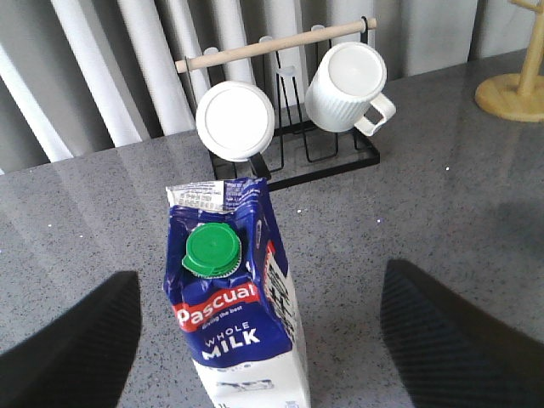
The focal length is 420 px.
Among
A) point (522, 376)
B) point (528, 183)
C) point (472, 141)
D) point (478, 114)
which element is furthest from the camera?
point (478, 114)

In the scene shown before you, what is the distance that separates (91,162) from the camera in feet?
2.238

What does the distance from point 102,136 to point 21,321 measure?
0.352m

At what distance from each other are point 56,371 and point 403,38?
0.762 m

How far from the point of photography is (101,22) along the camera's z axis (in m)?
0.606

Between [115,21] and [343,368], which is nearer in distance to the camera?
[343,368]

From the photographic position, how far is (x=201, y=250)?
0.791ft

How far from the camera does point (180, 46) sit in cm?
63.3

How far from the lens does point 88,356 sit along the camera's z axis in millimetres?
80

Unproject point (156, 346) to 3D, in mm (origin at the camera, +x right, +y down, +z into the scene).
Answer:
(-114, 159, 415)

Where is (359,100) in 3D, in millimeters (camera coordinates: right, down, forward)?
(98, -95, 467)

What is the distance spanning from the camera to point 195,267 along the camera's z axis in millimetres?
236

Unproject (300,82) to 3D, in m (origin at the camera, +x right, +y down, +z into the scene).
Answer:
(0.048, -0.175, 0.705)

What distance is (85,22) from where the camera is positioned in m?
0.584

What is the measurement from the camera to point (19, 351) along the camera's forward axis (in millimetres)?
72

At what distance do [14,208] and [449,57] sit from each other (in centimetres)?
75.8

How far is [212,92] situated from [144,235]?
8.23 inches

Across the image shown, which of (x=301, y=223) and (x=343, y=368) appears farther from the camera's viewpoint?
(x=301, y=223)

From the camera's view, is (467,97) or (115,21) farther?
(467,97)

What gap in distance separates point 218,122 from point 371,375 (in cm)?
28.9

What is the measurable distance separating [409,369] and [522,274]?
1.284 feet

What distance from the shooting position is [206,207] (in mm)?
266

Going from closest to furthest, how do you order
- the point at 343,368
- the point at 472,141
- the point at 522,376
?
the point at 522,376 < the point at 343,368 < the point at 472,141
